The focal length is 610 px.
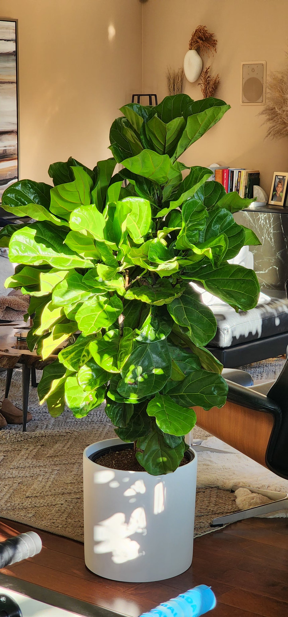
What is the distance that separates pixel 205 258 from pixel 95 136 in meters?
4.63

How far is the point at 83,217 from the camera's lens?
1442 millimetres

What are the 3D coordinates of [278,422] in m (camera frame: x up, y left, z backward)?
(-0.36, -0.43, -1.95)

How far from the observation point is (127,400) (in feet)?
5.19

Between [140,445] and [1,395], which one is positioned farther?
[1,395]

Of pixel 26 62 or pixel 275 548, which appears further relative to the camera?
pixel 26 62

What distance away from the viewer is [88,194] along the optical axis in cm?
155

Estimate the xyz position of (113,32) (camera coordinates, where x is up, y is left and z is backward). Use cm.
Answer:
(268, 30, -591)

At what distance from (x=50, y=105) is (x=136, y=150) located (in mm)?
4232

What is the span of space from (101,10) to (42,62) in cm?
86

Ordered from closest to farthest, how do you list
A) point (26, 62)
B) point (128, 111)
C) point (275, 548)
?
point (128, 111)
point (275, 548)
point (26, 62)

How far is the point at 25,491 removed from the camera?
2488 millimetres

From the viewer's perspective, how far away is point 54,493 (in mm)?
2465

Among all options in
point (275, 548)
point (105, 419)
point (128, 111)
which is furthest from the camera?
point (105, 419)

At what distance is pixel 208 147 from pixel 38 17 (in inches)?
76.6

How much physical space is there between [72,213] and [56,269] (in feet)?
0.74

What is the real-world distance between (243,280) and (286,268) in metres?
3.61

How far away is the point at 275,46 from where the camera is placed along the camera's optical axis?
5.36 meters

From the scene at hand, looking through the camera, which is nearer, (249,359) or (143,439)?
(143,439)

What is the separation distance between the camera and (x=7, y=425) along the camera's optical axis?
10.7ft

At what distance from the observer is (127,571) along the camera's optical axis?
5.89 feet

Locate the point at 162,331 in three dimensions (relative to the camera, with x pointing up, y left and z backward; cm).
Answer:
(-6, -5, -159)

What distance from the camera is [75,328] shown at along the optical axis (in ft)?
5.53
